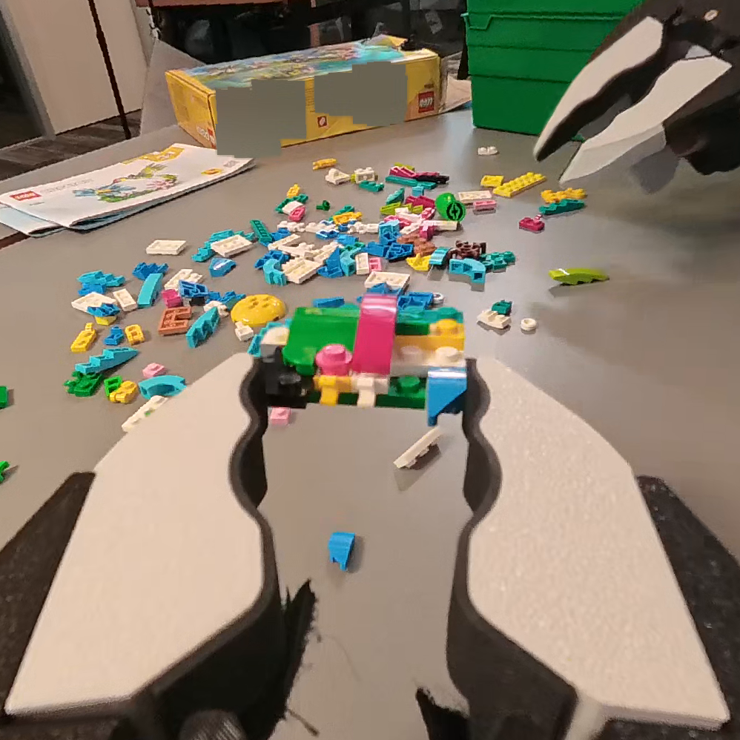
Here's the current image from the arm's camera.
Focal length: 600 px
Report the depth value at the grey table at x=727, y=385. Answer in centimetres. 26.8 cm.
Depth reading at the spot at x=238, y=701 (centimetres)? 7.1 cm.
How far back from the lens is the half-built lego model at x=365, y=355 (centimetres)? 12.6 cm.
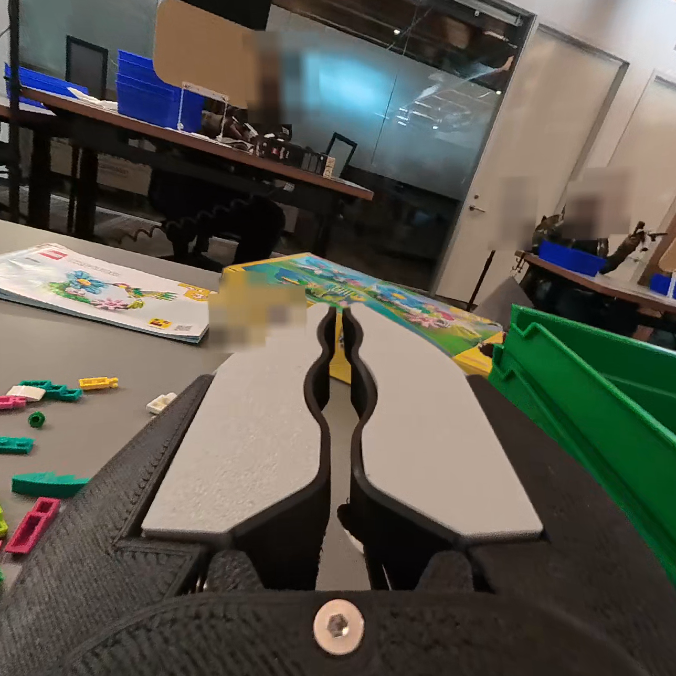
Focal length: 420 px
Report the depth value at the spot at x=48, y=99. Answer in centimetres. 135.7 cm.
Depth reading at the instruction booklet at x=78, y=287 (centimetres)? 39.3 cm.
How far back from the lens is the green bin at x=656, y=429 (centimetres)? 12.8 cm.
